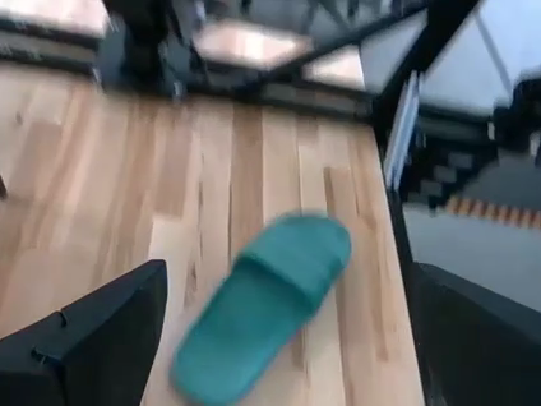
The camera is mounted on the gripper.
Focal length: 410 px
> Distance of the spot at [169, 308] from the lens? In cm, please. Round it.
44
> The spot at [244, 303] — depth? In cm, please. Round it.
43
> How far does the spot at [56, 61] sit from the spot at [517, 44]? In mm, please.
3090
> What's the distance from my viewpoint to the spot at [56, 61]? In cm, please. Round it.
56
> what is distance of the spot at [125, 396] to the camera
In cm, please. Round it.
8
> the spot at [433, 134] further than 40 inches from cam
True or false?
False
